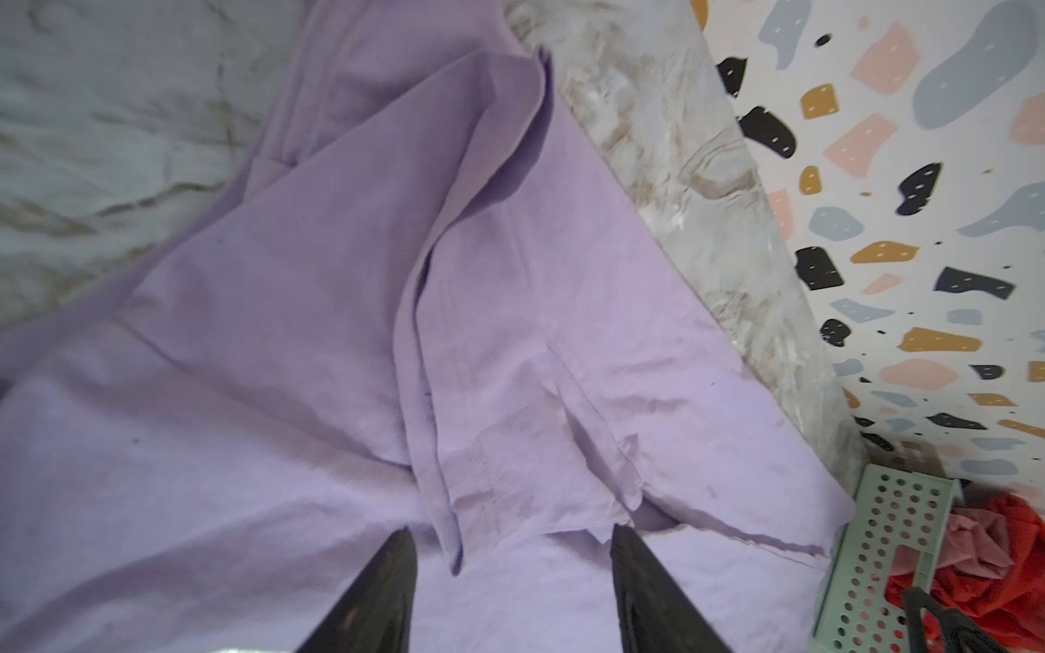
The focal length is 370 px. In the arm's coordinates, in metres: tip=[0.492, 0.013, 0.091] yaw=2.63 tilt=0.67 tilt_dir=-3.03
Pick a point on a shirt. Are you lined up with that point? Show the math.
Shirt: pixel (283, 339)
Where the gripper would land if lowered straight down: (416, 456)
Gap right in the image ≈ -0.046 m
Gap up in the image ≈ 0.049 m
Image right, in the arm's axes = (cos(yaw), sin(yaw)) = (cos(2.63), sin(2.63)) = (-0.872, 0.490)
Image up, in the arm's axes = (-sin(yaw), cos(yaw)) = (-0.490, -0.872)
Move = gap right × image right + gap up × image up = -0.046 × (-0.872, 0.490) + 0.049 × (-0.490, -0.872) = (0.016, -0.065) m
Goal = tip + move = (0.492, 0.013) + (0.016, -0.065) = (0.508, -0.052) m
Length of the move = √(0.016² + (-0.065)²) = 0.067 m
Lined up (within 0.02 m)? 0.067 ≥ 0.02, so no
